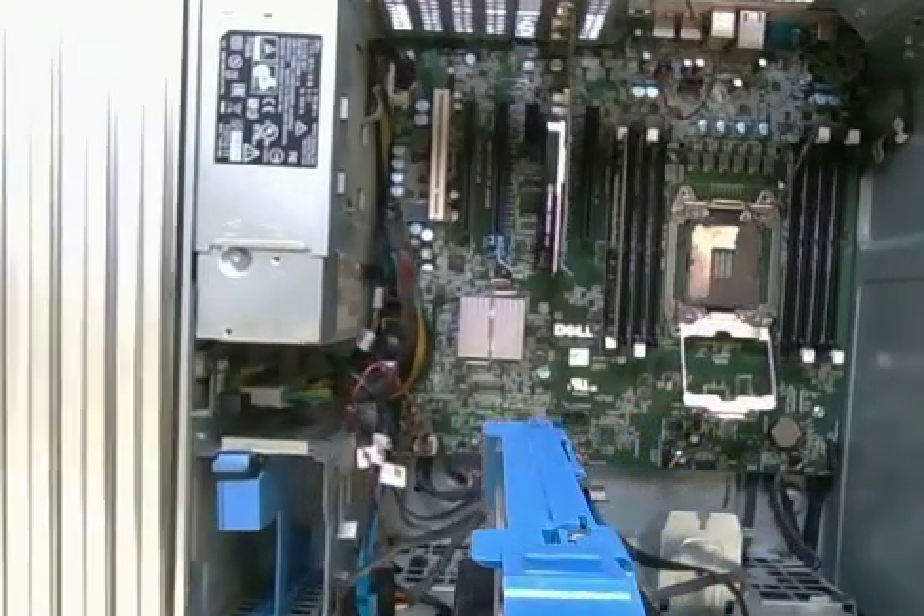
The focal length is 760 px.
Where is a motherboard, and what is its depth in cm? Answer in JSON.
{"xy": [630, 213], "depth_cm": 51.6}
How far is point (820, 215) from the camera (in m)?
0.515
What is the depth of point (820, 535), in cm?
54.5
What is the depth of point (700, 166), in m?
0.512
